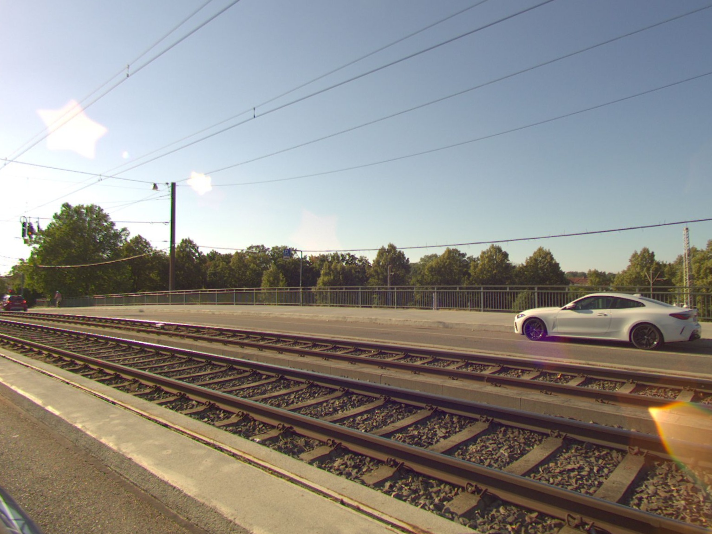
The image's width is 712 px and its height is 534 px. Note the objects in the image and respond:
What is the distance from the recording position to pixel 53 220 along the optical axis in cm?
6813

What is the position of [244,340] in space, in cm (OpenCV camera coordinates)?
(-287, 185, 1211)

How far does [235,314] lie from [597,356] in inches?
832

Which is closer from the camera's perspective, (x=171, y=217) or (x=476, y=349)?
(x=476, y=349)

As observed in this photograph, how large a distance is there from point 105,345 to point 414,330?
958 centimetres

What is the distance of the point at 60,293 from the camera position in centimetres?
5436

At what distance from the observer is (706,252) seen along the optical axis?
221 feet

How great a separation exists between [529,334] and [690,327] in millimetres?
3887

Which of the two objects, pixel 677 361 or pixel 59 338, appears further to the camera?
pixel 59 338

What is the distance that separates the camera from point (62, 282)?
6395 centimetres

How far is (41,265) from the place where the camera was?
6251 cm

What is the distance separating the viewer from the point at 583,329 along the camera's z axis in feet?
40.8

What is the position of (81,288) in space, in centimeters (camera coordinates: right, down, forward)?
(-3712, 279, 6366)

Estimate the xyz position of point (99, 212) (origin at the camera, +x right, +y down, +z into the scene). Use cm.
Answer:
(-3671, -757, 6752)

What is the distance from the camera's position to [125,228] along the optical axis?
234 ft

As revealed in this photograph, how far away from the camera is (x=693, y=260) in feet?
224

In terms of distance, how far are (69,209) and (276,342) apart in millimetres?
68996

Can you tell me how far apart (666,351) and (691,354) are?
496 mm

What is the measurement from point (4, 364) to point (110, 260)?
210 ft

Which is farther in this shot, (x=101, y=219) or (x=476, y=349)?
(x=101, y=219)

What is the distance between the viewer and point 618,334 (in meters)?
11.9

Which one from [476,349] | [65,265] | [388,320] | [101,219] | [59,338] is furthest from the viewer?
[101,219]

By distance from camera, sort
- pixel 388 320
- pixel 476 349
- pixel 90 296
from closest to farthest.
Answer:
1. pixel 476 349
2. pixel 388 320
3. pixel 90 296
